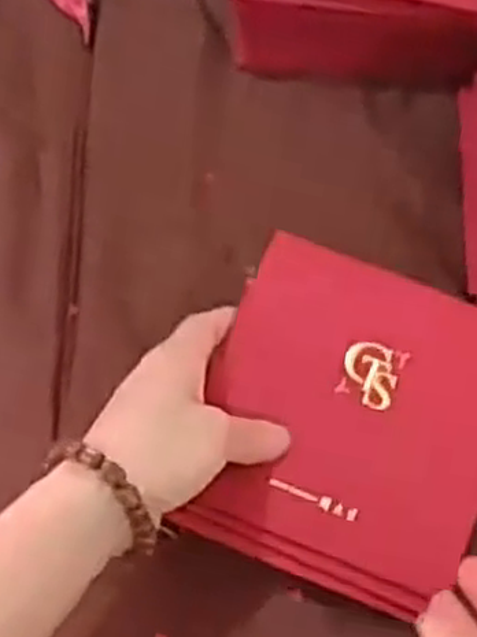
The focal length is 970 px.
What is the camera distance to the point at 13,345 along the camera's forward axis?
509 millimetres

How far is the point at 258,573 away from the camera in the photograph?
43.6 cm

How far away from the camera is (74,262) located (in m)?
0.54

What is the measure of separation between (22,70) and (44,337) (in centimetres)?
17.8

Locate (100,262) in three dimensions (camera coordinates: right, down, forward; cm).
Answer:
(-7.2, -2.8, 53.6)

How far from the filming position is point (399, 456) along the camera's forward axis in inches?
17.34

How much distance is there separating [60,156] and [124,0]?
0.12 metres

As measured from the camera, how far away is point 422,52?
0.57 metres

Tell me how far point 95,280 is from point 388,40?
8.34 inches

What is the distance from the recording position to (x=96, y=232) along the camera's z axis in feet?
1.79

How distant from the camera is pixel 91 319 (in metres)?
0.52

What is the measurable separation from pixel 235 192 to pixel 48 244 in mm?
105

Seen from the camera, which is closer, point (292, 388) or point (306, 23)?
point (292, 388)

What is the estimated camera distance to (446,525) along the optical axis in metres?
0.42

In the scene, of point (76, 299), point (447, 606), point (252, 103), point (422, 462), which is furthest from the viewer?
point (252, 103)

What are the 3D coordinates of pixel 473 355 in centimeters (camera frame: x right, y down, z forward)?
(11.1, 1.7, 45.5)

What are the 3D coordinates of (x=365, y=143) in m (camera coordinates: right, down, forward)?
(0.073, -0.098, 0.570)

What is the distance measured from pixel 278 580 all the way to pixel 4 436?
15.2 cm

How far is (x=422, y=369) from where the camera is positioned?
0.46 metres

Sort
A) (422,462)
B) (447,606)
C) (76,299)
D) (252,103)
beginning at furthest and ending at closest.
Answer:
(252,103) → (76,299) → (422,462) → (447,606)

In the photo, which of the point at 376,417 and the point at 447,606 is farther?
the point at 376,417

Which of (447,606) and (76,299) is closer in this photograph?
(447,606)
